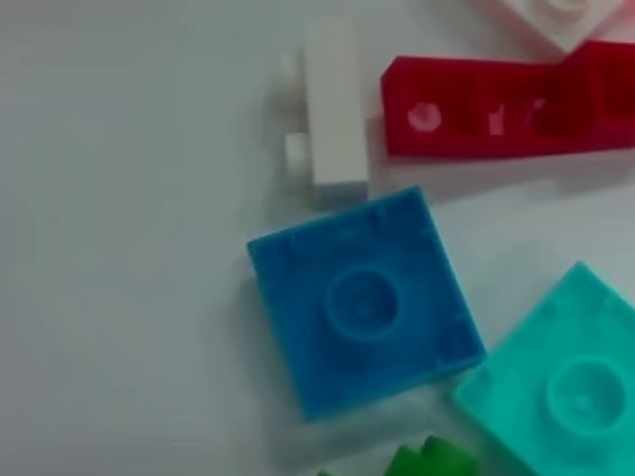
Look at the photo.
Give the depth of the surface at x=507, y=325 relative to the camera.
I'd estimate 21.8cm.
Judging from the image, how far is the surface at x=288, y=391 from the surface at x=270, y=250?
Just about 2.5cm.
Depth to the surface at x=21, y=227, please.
About 22.4cm from the camera.
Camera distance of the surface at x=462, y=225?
Close to 22.4cm.
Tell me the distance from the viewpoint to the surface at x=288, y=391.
I'd say 21.5cm.
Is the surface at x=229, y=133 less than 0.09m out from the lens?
nope
